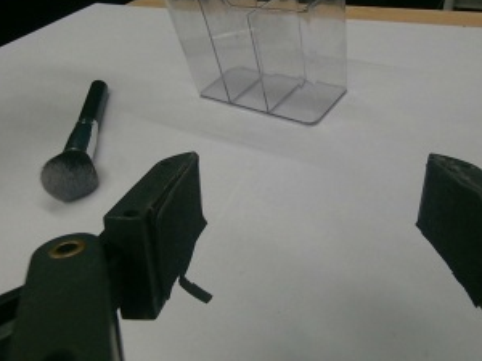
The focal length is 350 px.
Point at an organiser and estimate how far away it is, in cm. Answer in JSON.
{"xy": [259, 26], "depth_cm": 22.6}
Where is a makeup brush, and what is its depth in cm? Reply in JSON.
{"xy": [69, 180], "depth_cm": 23.5}
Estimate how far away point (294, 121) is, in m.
0.269
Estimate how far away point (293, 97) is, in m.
0.251
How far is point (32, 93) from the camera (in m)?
0.379
